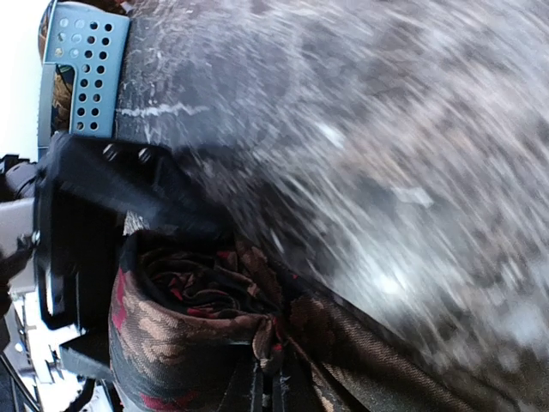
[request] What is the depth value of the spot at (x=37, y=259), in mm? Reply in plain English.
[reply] Along the camera's viewing axis, the spot at (x=37, y=259) is 122 millimetres out.
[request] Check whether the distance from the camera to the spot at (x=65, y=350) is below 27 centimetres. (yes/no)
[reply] yes
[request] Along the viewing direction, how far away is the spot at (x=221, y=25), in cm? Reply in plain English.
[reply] Along the camera's viewing axis, the spot at (x=221, y=25) is 11.7 centimetres out.
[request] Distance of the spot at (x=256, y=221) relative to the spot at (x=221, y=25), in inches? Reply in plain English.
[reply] As the crow flies, the spot at (x=221, y=25) to the spot at (x=256, y=221) is 3.6 inches.
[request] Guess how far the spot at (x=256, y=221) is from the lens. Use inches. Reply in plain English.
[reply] The z-distance from the camera to the spot at (x=256, y=221) is 4.2 inches.
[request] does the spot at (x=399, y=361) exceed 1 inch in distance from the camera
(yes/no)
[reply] yes
